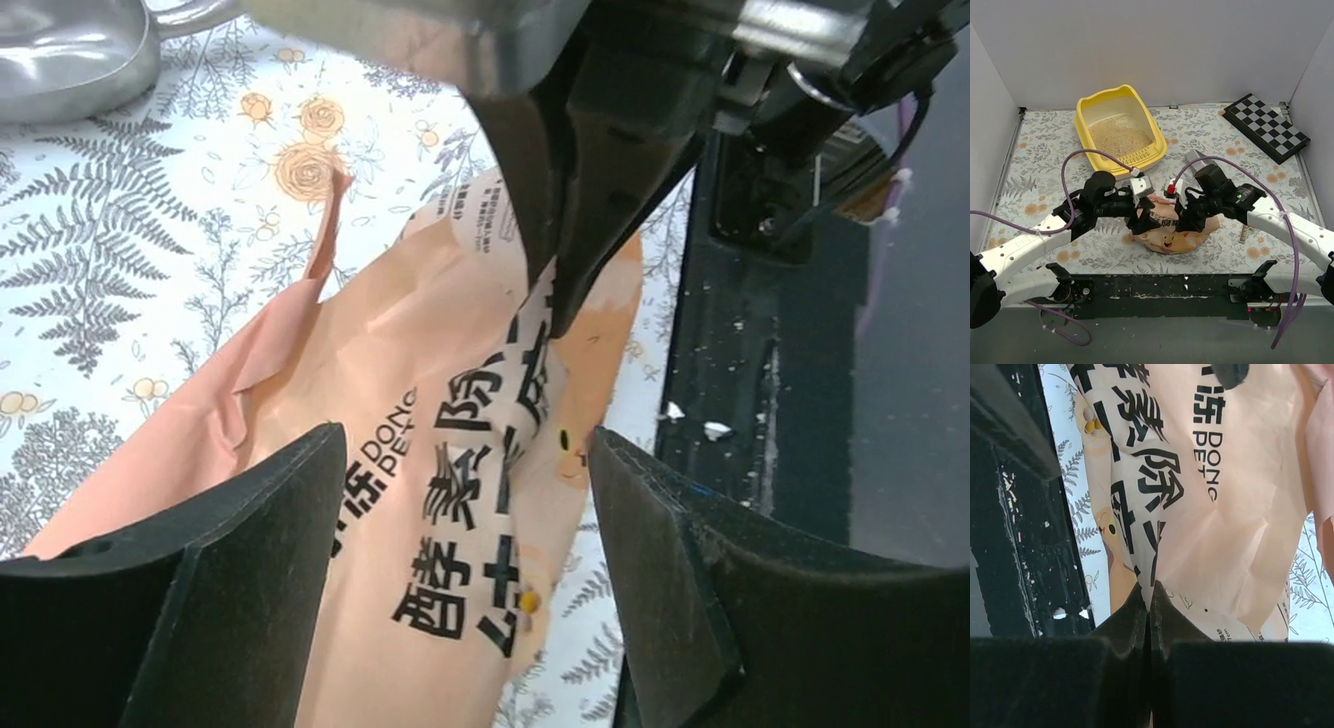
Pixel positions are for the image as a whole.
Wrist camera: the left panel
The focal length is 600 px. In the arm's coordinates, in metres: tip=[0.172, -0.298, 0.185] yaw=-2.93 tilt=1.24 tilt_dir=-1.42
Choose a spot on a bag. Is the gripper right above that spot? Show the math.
Bag: at (440, 501)
Where the gripper would land: (462, 448)
Gap right in the picture: about -0.005 m
Gap up in the picture: about -0.013 m
Picture right, in the arm's axes = (cos(yaw), sin(yaw)) = (cos(-2.93), sin(-2.93)) = (-0.978, -0.210)
Picture up, in the arm's axes = (-sin(yaw), cos(yaw)) = (0.210, -0.978)
Move = gap right * picture right + gap up * picture up = -0.005 * (-0.978, -0.210) + (-0.013) * (0.210, -0.978) = (0.002, 0.014) m
Target = tip + move = (0.172, -0.298) + (0.002, 0.014) = (0.174, -0.284) m
Distance to move = sqrt(0.002^2 + 0.014^2) = 0.014 m
Lined up (within 0.02 m)? 0.014 < 0.02, so yes
